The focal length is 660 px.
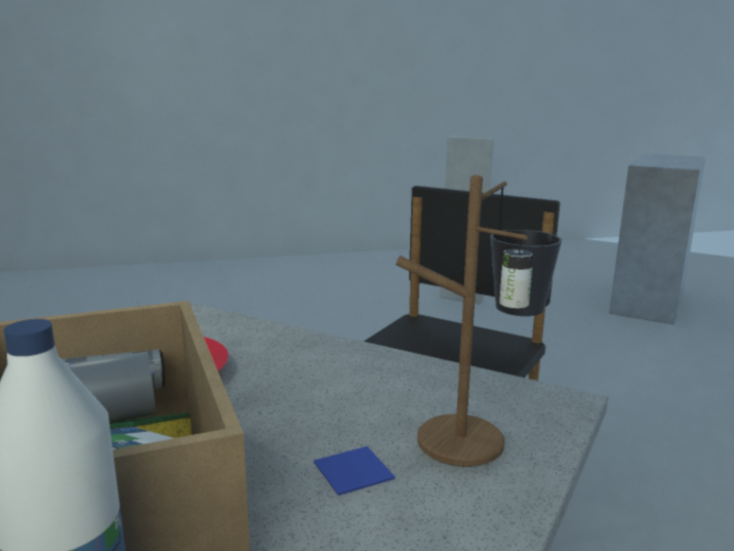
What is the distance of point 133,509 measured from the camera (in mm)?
571

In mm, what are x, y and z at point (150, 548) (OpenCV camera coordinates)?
(-195, 245, 587)

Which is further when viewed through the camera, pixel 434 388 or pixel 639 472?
pixel 639 472

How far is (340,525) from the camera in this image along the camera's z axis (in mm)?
727

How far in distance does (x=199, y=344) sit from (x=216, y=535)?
241mm

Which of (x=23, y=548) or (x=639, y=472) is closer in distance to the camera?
(x=23, y=548)

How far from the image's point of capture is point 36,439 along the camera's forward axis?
17.30 inches

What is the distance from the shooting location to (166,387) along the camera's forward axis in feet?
3.071

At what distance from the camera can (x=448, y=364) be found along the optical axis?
1.131m

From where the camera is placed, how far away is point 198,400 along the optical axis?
0.808 metres

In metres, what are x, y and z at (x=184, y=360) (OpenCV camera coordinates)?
(-0.261, 0.122, 0.934)

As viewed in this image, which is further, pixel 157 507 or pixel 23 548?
pixel 157 507

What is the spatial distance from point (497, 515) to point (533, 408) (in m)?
0.270

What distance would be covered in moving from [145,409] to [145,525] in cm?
16.9

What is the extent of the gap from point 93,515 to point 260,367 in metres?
0.639

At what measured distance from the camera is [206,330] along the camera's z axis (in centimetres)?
126.7

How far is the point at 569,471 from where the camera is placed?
83.1cm
